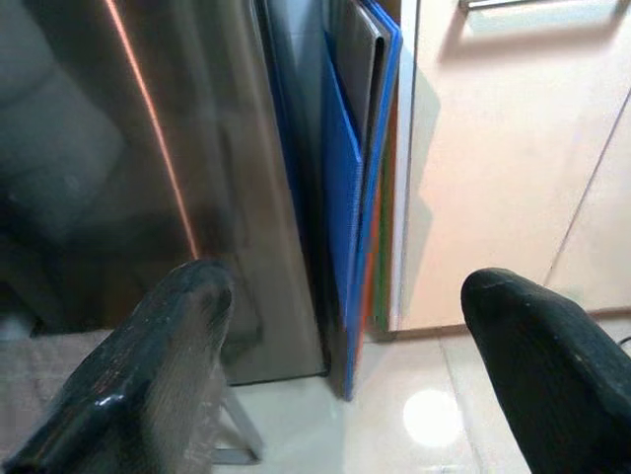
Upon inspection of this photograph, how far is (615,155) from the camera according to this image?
59.0 cm

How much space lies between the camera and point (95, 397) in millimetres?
57

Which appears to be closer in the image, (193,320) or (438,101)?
(193,320)

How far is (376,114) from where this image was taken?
39.3cm

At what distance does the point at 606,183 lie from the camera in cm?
62.7

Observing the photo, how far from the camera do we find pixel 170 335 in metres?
0.068

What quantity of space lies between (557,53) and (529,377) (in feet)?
1.747

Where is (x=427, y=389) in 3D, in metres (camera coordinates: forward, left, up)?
(0.826, -0.229, -0.311)

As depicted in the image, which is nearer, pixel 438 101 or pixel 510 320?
pixel 510 320

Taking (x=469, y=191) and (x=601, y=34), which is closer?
(x=601, y=34)

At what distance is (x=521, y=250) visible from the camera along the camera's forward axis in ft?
2.363

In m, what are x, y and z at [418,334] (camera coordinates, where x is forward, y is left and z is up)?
(0.904, -0.230, -0.216)

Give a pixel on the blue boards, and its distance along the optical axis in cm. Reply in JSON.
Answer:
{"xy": [355, 189], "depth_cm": 46.3}

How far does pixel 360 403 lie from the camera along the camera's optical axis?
822 millimetres

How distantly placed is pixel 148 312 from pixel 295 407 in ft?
2.714

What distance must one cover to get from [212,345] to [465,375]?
86.1 cm

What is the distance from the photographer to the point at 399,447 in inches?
30.02

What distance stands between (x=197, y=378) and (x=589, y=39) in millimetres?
580
